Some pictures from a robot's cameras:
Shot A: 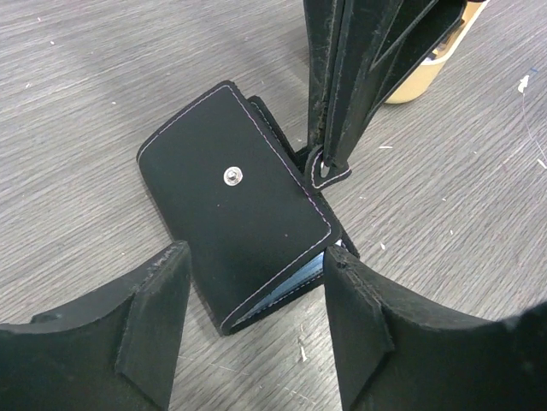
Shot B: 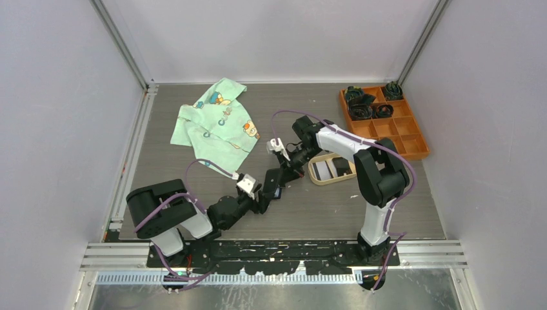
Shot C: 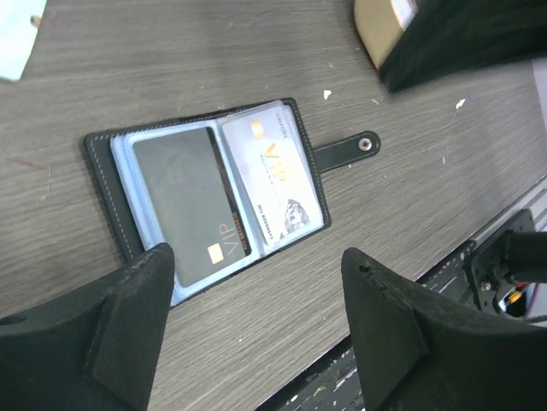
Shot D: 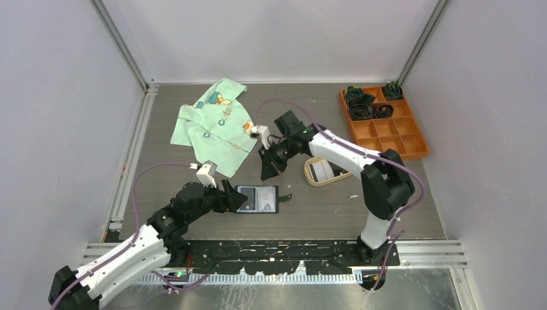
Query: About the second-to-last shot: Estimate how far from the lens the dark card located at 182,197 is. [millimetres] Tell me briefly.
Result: 212 millimetres from the camera.
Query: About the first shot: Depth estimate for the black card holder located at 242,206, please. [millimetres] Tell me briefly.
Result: About 169 millimetres from the camera.
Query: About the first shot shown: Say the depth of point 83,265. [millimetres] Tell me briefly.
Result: Roughly 178 millimetres.
